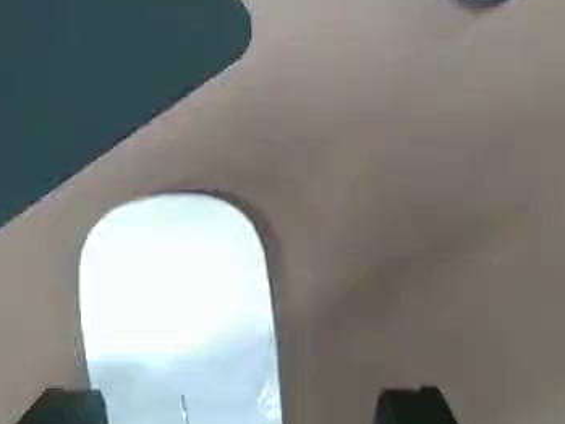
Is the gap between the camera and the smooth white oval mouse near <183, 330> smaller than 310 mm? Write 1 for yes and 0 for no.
1
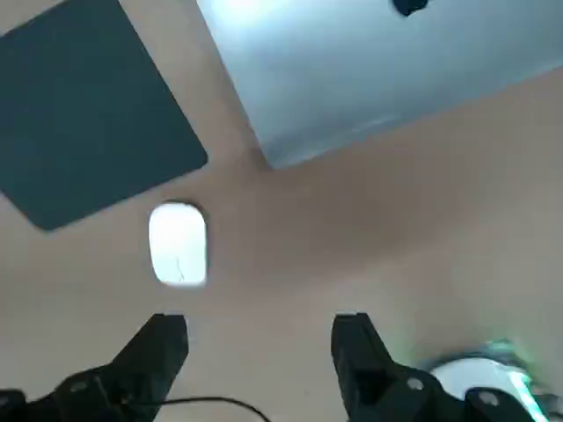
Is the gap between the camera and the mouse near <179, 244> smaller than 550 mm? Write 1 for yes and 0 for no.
1
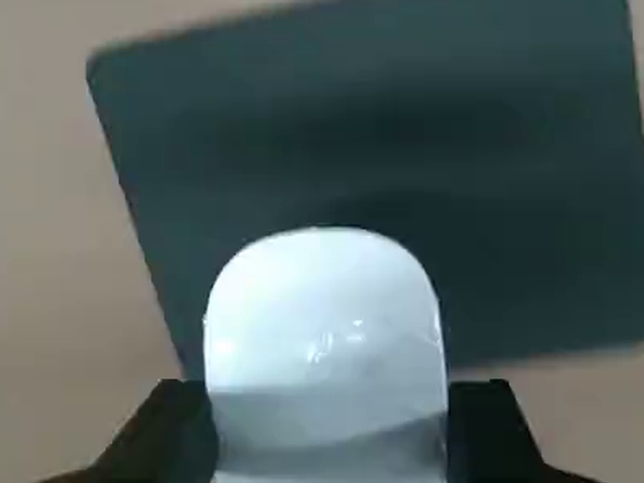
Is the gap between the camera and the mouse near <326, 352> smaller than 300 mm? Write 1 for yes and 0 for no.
1
